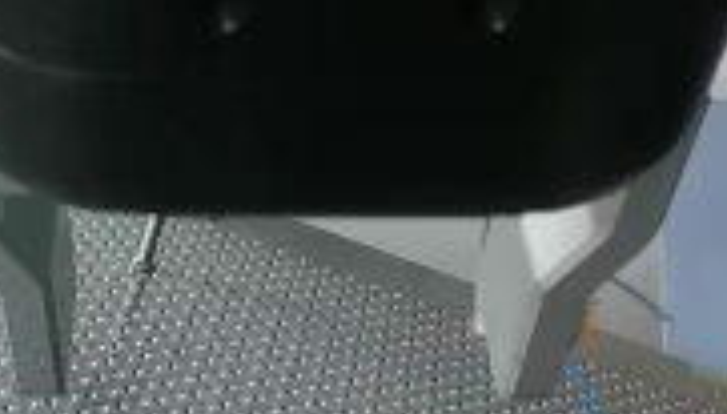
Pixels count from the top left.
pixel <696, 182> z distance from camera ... 1296 millimetres
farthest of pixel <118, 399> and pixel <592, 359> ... pixel <592, 359>
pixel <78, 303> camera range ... 807 millimetres
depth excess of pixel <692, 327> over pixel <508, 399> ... 209 millimetres
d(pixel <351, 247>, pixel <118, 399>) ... 330 millimetres
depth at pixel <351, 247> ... 1019 millimetres
